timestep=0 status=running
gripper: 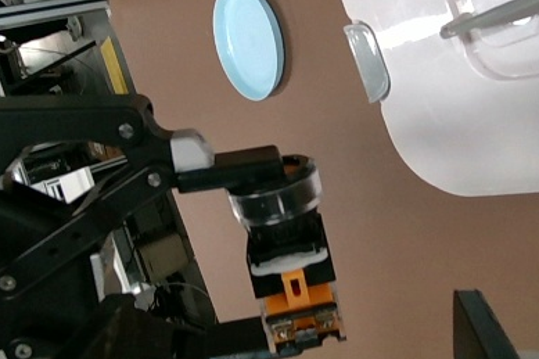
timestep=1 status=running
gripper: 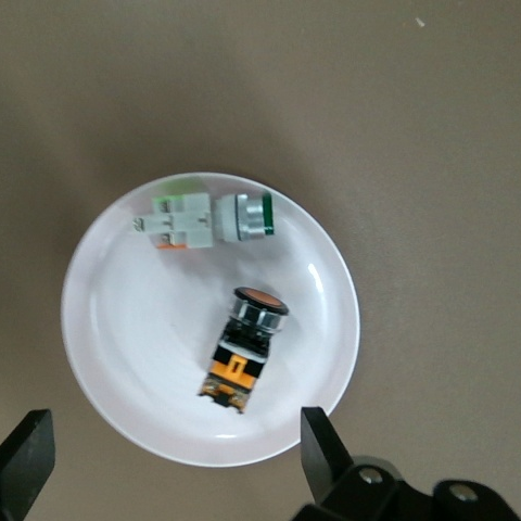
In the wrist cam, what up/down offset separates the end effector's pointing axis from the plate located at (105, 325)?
Up: 0.3 cm
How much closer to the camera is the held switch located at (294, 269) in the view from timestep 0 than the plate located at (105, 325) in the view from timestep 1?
5.6 cm
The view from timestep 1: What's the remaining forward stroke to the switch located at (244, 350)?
7.2 cm
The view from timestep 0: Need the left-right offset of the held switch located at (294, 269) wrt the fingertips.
Left: 0.4 cm
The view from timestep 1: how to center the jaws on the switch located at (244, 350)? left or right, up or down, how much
Right: 3.4 cm and up: 0.2 cm
